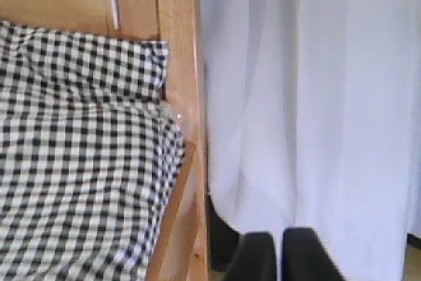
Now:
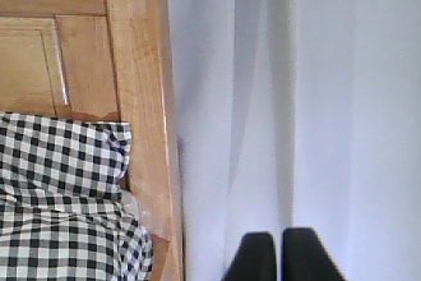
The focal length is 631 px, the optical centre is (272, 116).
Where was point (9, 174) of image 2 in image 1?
[74, 77]
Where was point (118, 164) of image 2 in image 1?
[157, 74]
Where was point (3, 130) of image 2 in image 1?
[69, 44]
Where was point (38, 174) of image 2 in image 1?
[96, 79]
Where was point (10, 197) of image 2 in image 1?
[75, 95]
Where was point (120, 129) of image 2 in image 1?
[159, 47]
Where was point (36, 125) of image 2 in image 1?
[94, 42]
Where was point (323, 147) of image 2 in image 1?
[321, 68]
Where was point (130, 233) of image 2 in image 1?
[168, 126]
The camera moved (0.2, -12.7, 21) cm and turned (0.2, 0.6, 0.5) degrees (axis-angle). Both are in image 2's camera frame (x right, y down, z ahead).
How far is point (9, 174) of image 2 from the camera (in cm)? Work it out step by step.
Same point in image 1: (74, 77)
Lens distortion: small
Corrected for the turn = (74, 77) rotated by (-0.2, -0.6, -0.5) degrees = (66, 81)
Disparity in y = 81 - 174 = -93 px
Pixels from centre = 81 - 116 = -35 px
Depth = (focal length * move down - pixels from centre * move ahead) / disparity = (631 * (-12.7) - (-35) * 21) / (-93) = (-8013.7 - (-735)) / (-93) = -7278.7 / (-93) = 78.3 cm
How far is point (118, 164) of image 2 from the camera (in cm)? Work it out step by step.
Same point in image 1: (157, 74)
Lens distortion: small
Corrected for the turn = (157, 74) rotated by (-0.2, -0.6, -0.5) degrees = (150, 77)
Disparity in y = 77 - 164 = -87 px
Pixels from centre = 77 - 116 = -39 px
Depth = (focal length * move down - pixels from centre * move ahead) / disparity = (631 * (-12.7) - (-39) * 21) / (-87) = (-8013.7 - (-819)) / (-87) = -7194.7 / (-87) = 82.7 cm
